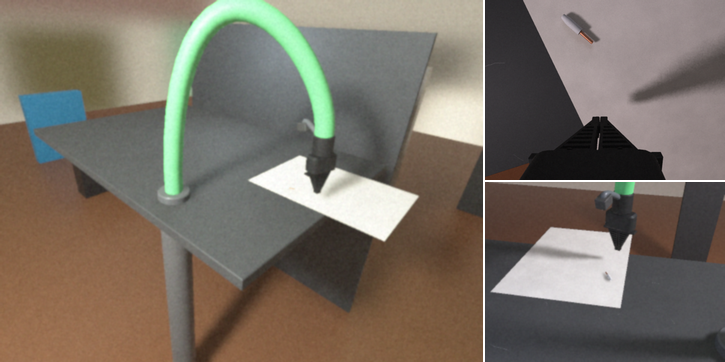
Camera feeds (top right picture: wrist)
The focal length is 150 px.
Estimate depth: the plug @ x=575, y=27.
160 mm
Compute the depth of the point at x=584, y=9 in camera coordinates.
162 mm
Depth reading at the point at x=603, y=85?
190 mm
In the actual world, the plug @ x=575, y=27 is how far from the point at x=610, y=50?
47 mm
in the picture how much farther away the point at x=526, y=147 is than the point at x=645, y=9
55 mm
At what distance from the camera does the point at x=610, y=50 appear?
177 mm
Depth reading at the point at x=522, y=16?
163 mm
